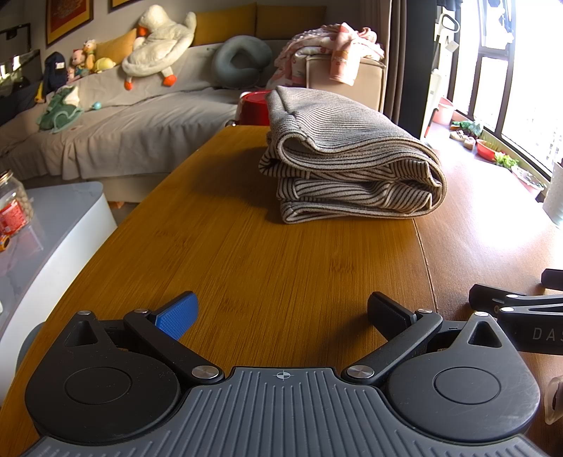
**I'm trying to figure out if the wooden table near column 282, row 267 or point column 360, row 219 is closer to the camera. Which?**
the wooden table near column 282, row 267

**Range to point column 503, row 218? Report lengths in cm.**
roughly 23.2 cm

**depth of point column 271, row 25
Report lengths in cm.**
roughly 115.1 cm

**Which is nearer to us in this shot, point column 466, row 103 or point column 161, row 283?**
point column 161, row 283

**Is point column 402, row 36 farther from the camera than point column 291, row 218, or is it the other way around?**
point column 402, row 36

